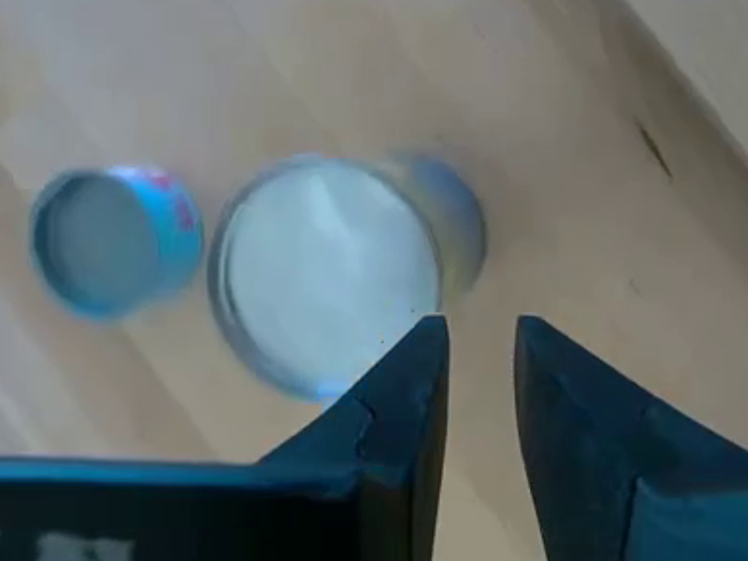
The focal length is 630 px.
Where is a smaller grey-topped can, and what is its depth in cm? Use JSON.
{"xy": [103, 241], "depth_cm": 26.8}
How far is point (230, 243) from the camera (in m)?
0.173
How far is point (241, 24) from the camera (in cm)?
26.8
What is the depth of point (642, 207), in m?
0.240
